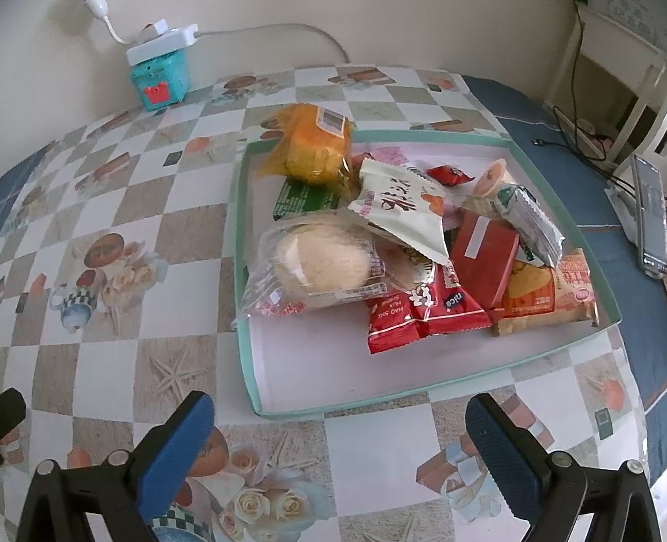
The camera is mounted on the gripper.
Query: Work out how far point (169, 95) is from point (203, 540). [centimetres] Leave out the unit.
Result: 53.3
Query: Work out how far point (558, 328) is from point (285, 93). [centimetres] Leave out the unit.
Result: 42.1
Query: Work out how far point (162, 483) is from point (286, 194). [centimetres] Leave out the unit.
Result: 19.4
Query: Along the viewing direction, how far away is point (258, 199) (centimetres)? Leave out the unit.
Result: 24.7
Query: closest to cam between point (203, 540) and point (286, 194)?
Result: point (203, 540)
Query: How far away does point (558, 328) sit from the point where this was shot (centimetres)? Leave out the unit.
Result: 18.9
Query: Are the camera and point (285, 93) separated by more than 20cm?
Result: Yes
